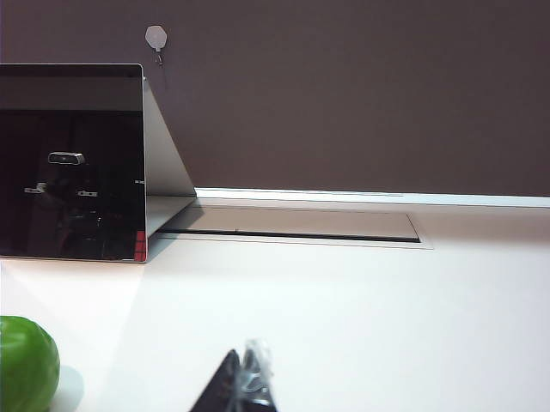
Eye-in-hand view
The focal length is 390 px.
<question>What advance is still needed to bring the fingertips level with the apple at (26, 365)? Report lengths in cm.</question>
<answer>9.3 centimetres</answer>
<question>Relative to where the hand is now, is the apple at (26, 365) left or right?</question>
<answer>left</answer>
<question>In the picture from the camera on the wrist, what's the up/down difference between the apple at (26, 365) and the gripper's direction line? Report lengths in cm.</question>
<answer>down 13.6 centimetres</answer>
